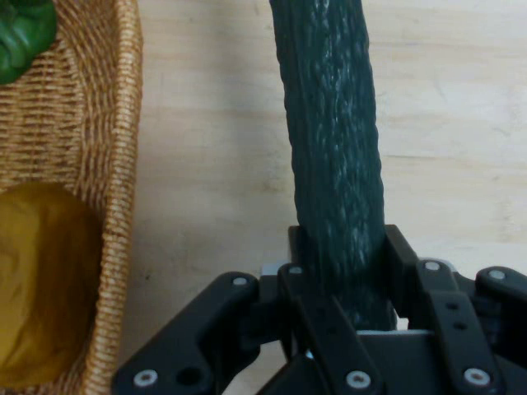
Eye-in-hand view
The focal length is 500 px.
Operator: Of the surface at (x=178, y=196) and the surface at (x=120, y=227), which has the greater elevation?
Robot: the surface at (x=120, y=227)
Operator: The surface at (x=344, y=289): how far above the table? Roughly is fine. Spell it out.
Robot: eleven centimetres
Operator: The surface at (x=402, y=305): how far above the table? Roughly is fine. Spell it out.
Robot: twelve centimetres
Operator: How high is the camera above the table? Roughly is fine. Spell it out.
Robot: twenty-eight centimetres
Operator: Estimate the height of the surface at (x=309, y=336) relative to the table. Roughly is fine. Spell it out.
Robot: sixteen centimetres
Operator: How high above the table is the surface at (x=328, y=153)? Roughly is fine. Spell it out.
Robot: eleven centimetres
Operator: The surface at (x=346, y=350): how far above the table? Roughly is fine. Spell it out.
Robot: seventeen centimetres
